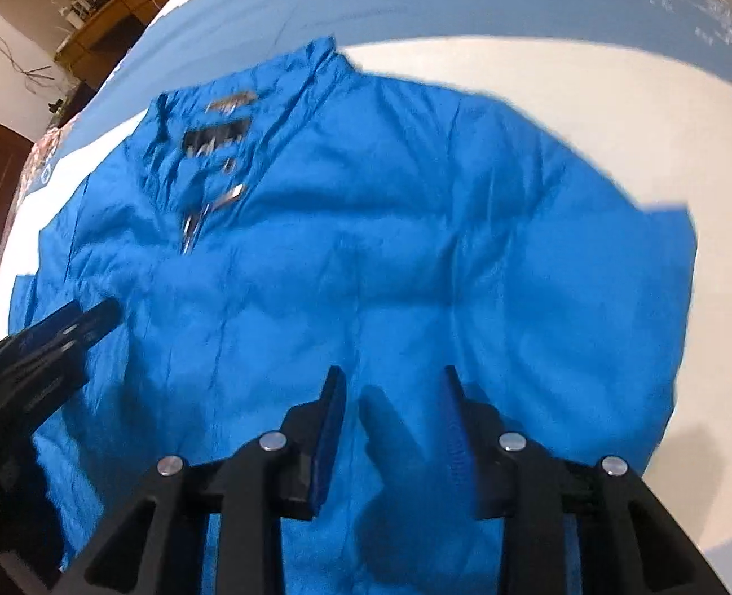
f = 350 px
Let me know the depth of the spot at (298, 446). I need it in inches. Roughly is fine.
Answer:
Close to 3 in.
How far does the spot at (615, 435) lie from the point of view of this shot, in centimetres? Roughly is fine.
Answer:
Close to 9 cm.
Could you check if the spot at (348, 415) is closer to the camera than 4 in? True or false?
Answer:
false
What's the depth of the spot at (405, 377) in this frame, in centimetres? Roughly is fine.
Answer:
I'd say 14 cm.
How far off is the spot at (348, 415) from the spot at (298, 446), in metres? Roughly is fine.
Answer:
The distance is about 0.06 m.
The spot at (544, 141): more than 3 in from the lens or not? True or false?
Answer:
true
